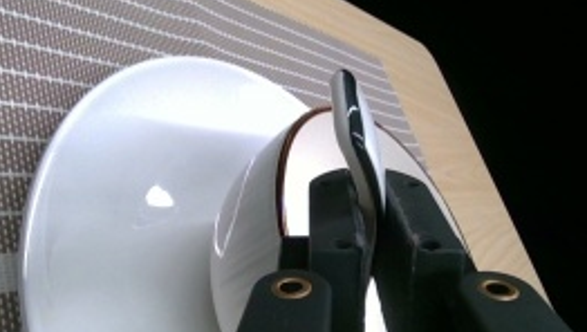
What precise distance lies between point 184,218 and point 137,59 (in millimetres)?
76

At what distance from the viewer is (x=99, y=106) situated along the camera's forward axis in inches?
6.61

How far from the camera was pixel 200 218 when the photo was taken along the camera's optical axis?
0.193 metres

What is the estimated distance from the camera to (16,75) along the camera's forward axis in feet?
0.558

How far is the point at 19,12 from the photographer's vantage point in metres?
0.182

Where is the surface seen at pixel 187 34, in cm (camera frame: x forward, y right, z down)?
(24.7, -5.2, -6.5)

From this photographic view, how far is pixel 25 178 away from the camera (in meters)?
0.156

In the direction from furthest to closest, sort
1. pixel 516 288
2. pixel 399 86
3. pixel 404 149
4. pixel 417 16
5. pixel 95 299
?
pixel 417 16, pixel 399 86, pixel 404 149, pixel 95 299, pixel 516 288

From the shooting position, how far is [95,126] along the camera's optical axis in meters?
0.166

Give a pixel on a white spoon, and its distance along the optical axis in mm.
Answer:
(357, 140), 98 mm

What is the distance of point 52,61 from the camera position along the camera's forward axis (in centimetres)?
18.3

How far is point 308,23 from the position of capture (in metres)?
0.360

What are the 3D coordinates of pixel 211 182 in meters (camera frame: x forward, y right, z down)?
(0.206, -0.034, 0.007)

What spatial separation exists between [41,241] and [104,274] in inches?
1.07

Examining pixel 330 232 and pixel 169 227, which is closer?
pixel 330 232

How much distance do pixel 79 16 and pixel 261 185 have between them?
0.399 feet

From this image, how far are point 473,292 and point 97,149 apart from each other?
0.448 ft

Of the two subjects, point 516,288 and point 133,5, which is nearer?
point 516,288
